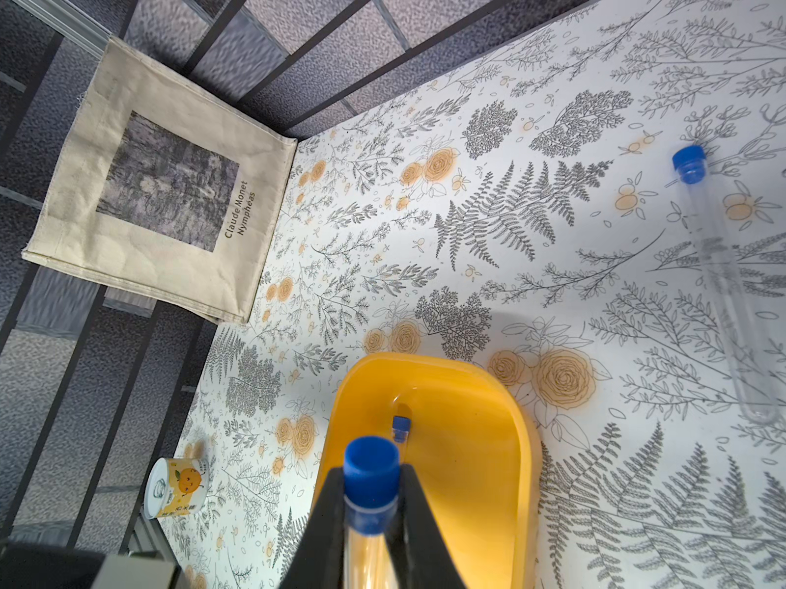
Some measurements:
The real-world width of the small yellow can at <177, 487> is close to 9.0 cm.
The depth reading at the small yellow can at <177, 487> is 47.3 cm.
